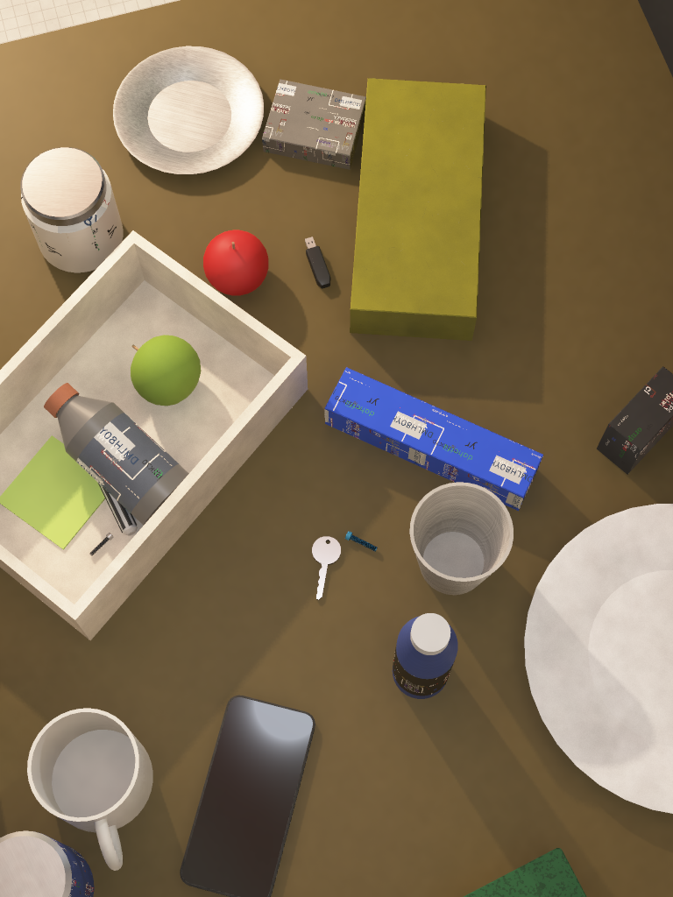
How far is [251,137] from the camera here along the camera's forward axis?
4.508 feet

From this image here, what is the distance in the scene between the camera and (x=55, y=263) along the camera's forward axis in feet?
4.350

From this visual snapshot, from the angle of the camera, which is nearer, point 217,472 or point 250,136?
point 217,472

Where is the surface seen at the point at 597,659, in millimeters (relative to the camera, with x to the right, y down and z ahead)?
(223, 180, 1205)

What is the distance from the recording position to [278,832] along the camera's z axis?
115.1 centimetres

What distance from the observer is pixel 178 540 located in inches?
49.07

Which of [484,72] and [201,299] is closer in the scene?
[201,299]

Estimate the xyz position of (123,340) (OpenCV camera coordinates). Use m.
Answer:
(-0.198, -0.101, 1.312)

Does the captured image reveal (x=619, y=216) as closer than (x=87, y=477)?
No

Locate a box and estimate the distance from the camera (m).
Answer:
(315, 124), 1.367 m

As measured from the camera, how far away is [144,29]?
56.60 inches

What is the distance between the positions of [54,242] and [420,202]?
33.7cm

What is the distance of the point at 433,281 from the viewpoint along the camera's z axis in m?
1.279

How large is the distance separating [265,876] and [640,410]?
50.3 cm

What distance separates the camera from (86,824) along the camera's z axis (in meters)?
1.100

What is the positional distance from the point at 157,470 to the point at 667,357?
483 millimetres

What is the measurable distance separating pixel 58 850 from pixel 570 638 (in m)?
0.458

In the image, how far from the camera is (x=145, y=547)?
3.883 feet
